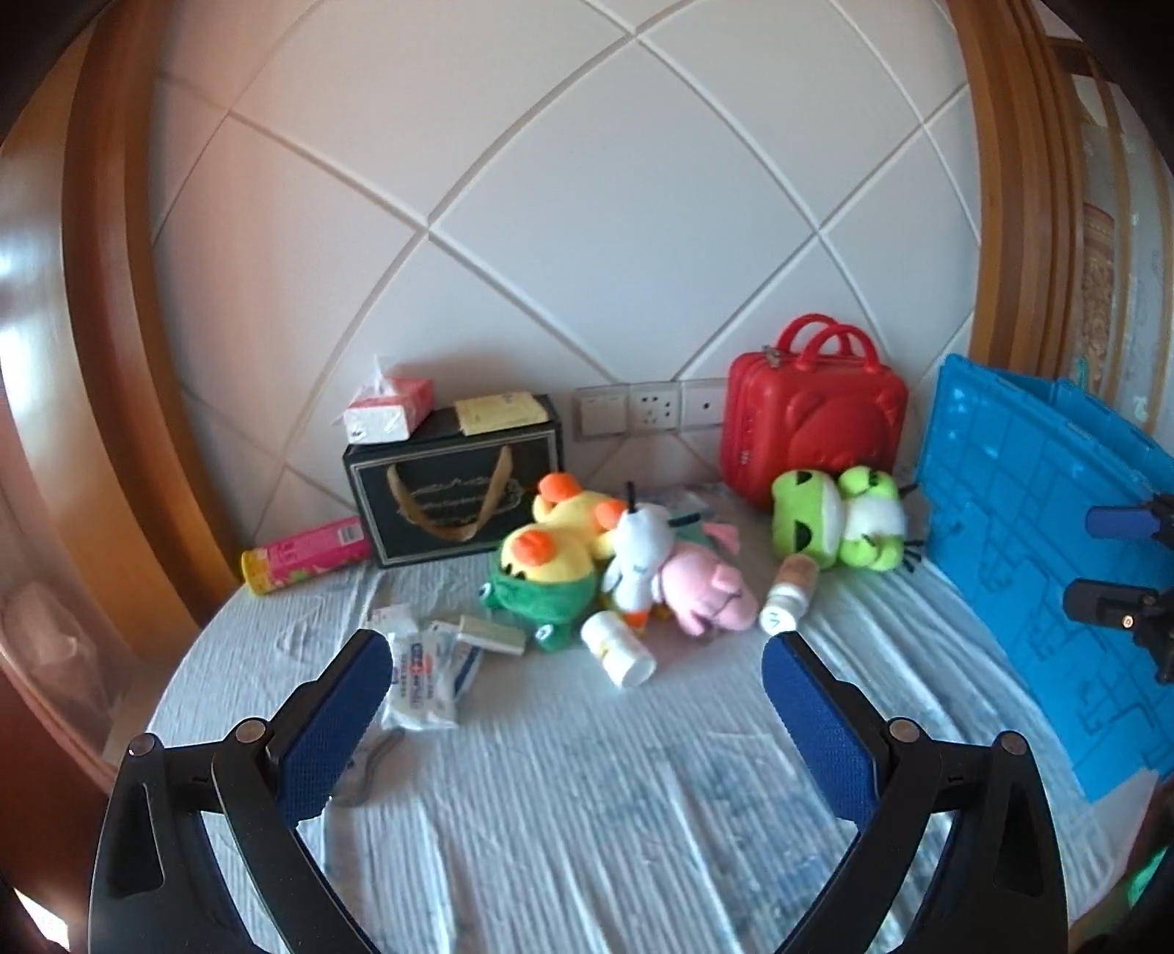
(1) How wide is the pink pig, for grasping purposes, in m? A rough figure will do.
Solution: 0.08
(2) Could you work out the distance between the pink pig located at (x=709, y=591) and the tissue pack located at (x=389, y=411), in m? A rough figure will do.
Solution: 0.41
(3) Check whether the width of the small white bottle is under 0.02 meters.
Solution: nope
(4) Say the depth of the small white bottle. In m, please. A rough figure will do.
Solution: 0.42
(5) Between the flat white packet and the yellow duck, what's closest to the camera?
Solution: flat white packet
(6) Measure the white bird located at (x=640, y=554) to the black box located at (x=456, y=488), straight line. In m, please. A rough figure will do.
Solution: 0.25
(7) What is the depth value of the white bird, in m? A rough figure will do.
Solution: 0.45
